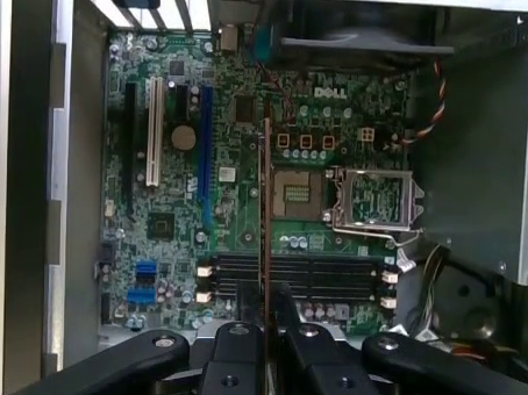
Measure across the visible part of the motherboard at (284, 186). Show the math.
Actual span ≈ 24.3 cm
Edge pixels: (104, 177), (403, 192)
Apparent span = √((403 - 104)² + (192 - 177)²) = 299 px
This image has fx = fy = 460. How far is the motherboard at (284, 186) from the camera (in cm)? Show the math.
Distance from the camera = focal length · actual span / apparent span = 460 · 24.3 / 299 = 37.4 cm
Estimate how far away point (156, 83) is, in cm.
36.8
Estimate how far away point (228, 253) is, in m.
0.374
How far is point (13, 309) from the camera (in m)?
0.222
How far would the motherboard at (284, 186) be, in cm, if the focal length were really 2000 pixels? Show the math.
Distance from the camera = focal length · actual span / apparent span = 2000 · 24.3 / 299 = 162.5 cm
